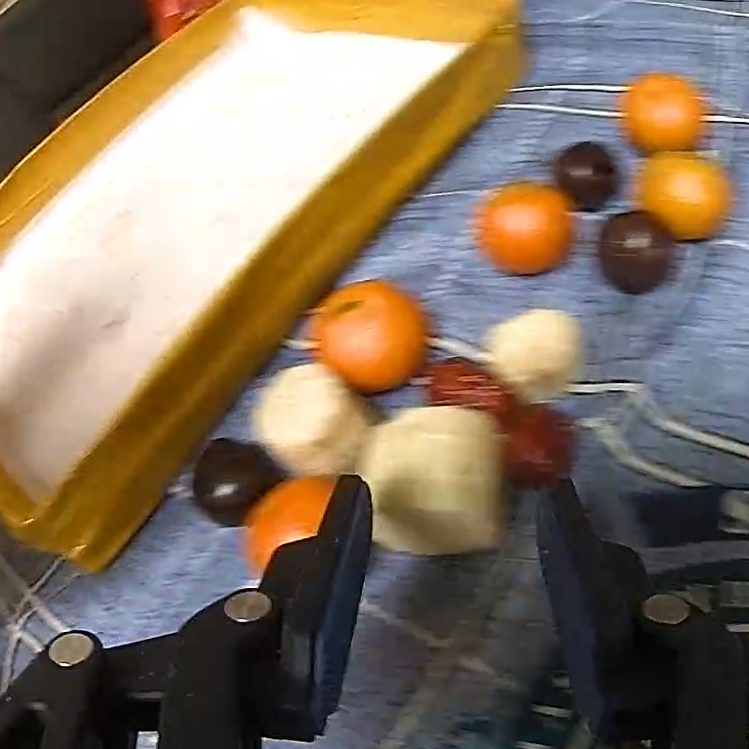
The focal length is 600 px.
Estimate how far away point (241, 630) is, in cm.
7.1
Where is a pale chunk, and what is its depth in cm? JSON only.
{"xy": [438, 480], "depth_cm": 14.4}
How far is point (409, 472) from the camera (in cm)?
14.7
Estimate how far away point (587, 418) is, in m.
0.17
